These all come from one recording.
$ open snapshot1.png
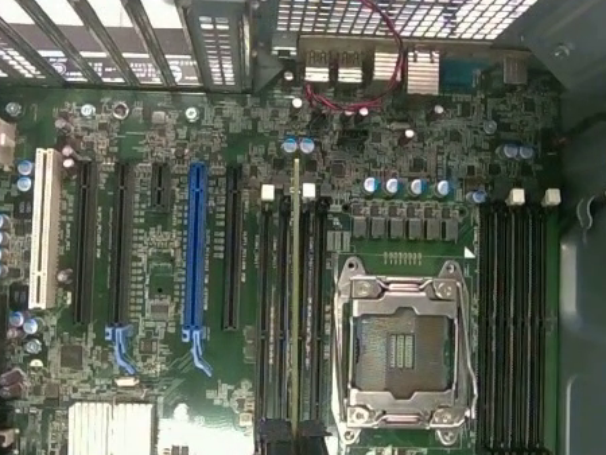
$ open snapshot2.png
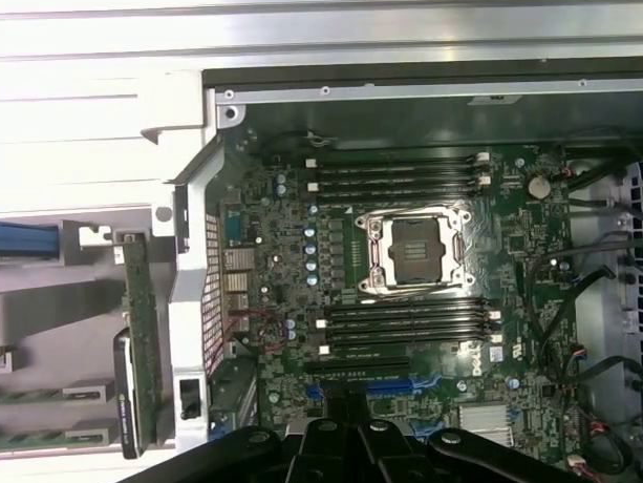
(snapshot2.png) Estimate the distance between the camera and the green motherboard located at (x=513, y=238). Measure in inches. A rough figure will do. 14 in
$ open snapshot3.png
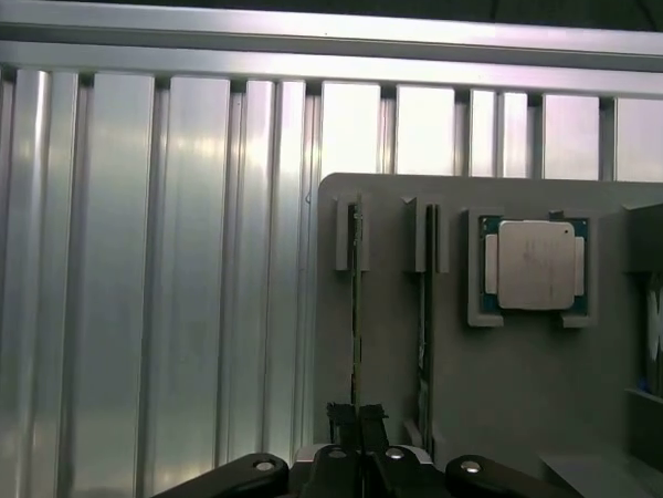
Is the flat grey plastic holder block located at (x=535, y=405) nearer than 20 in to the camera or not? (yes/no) yes
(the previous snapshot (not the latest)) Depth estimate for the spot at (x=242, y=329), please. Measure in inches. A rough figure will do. 13 in
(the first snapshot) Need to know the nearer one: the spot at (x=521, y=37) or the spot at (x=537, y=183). the spot at (x=521, y=37)
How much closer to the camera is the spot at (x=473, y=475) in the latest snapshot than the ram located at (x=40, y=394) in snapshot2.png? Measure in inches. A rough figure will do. 10 in
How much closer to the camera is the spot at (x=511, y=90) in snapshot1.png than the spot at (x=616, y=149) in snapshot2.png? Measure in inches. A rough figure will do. 3 in
